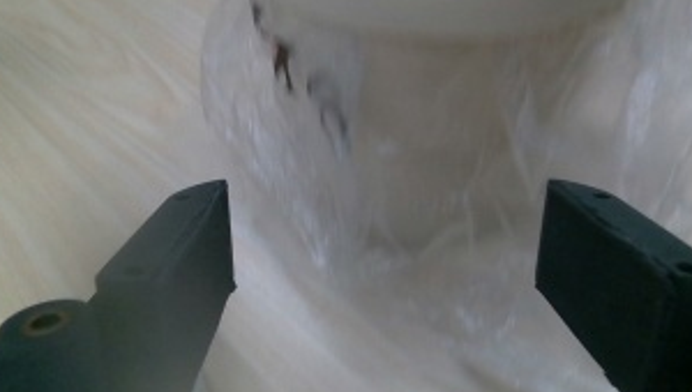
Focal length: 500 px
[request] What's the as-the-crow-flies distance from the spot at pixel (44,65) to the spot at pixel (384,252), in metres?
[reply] 0.281 m
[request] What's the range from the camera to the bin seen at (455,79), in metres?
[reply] 0.135 m
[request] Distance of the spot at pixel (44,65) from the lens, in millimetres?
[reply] 324 mm
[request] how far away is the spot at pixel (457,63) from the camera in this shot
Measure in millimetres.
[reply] 131 mm
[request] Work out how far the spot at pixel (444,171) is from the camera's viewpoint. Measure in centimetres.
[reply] 15.6 cm
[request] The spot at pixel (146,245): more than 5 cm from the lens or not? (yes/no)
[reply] Yes
